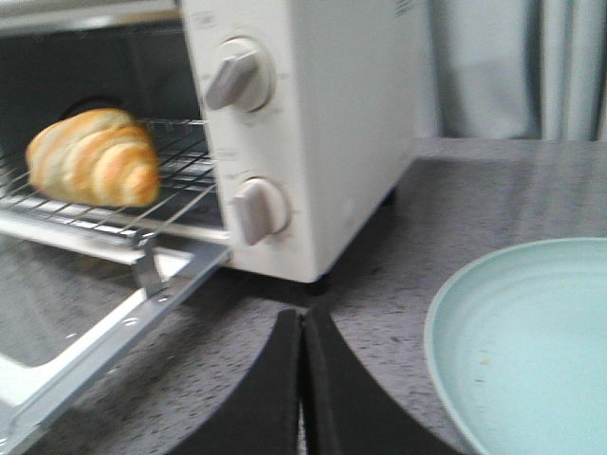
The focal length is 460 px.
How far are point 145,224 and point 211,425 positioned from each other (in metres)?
0.295

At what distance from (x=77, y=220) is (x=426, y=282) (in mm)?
268

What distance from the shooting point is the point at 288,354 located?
8.9 centimetres

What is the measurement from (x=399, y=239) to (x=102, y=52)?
0.369 metres

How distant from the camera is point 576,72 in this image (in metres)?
0.489

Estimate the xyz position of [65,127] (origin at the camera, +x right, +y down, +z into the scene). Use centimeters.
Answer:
(-16.0, -6.0, 31.0)

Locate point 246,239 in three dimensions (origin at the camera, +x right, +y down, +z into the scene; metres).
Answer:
(-0.035, 0.013, 0.268)

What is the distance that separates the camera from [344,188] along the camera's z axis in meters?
0.295

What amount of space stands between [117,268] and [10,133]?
7.39 inches

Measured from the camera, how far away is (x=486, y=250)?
1.134 feet

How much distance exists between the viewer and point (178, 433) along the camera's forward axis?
0.768ft

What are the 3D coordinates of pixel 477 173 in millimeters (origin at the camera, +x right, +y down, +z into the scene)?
(172, -44, 472)

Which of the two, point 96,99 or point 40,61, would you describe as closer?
point 40,61

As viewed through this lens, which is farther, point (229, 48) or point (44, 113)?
point (44, 113)

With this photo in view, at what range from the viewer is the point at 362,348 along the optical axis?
0.270m

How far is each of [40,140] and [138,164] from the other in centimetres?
7.9

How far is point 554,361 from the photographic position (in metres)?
0.240

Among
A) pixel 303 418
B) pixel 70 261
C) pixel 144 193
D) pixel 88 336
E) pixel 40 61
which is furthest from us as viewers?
pixel 40 61

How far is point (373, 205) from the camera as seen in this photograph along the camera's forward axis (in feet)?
1.133

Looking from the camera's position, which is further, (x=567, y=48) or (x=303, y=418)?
(x=567, y=48)

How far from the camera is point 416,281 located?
1.056 ft

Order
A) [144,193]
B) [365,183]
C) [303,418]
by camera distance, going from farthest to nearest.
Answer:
[365,183] → [144,193] → [303,418]

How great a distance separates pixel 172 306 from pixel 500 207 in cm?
28.6
